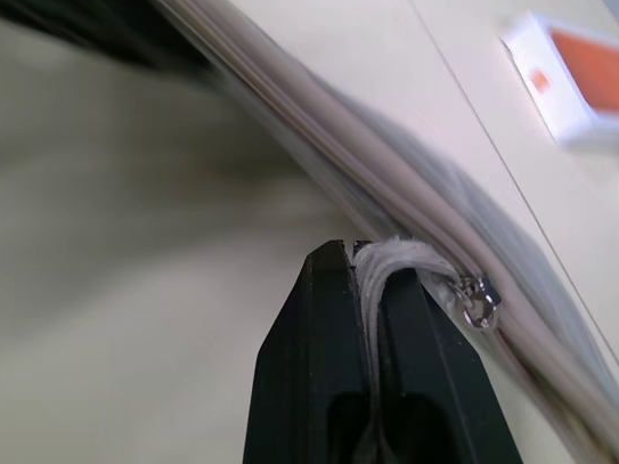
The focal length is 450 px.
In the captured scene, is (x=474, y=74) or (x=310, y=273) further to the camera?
(x=474, y=74)

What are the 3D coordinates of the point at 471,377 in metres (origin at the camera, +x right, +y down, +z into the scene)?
(0.022, 0.020, 0.062)

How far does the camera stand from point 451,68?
0.293 meters

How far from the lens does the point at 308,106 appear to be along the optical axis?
0.271 feet

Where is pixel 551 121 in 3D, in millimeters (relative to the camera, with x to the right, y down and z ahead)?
(170, -78, 317)

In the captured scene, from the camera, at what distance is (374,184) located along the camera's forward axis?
85 millimetres

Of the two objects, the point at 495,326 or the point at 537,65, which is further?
the point at 537,65

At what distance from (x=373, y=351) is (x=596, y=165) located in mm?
338

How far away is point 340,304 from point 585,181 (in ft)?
1.018

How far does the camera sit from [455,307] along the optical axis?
0.079 metres

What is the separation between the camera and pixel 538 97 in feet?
1.046

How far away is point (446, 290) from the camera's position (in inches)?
3.09

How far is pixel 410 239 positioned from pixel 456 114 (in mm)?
221

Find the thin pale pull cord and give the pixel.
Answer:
[381, 268]

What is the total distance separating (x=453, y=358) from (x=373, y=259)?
0.064 ft

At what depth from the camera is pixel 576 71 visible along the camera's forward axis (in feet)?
1.034

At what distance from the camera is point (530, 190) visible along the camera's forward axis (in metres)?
0.277

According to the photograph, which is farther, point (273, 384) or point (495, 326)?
point (495, 326)
